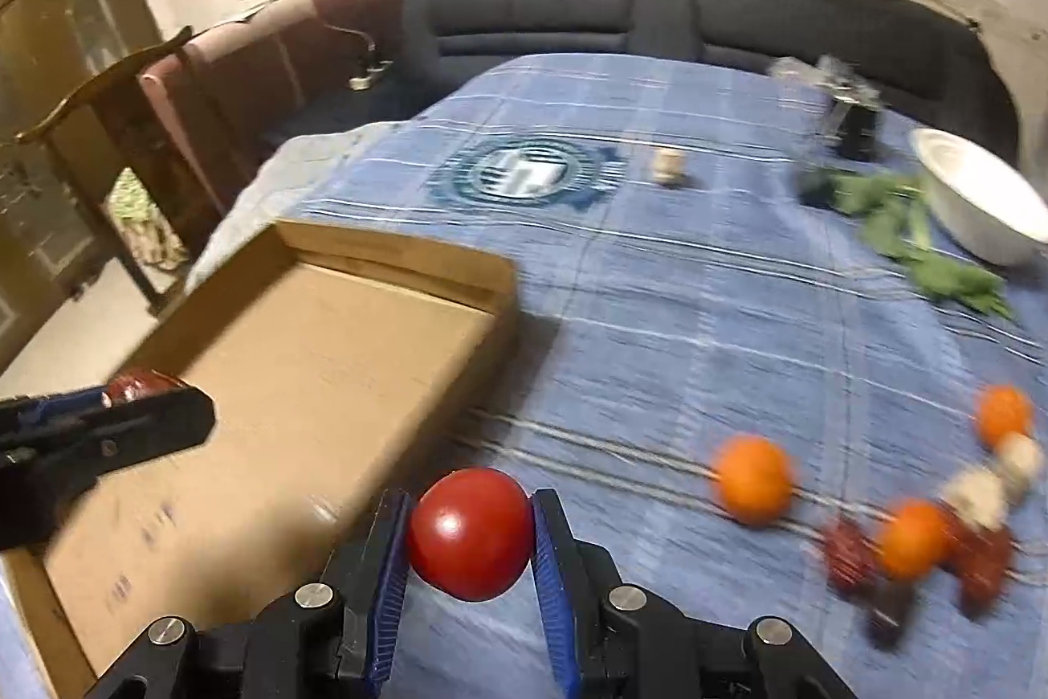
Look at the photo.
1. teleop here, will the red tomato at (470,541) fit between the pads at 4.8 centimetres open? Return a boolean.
true
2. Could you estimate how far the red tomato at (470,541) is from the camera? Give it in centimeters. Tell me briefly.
Relative to the camera, the red tomato at (470,541) sits at a depth of 10 centimetres.
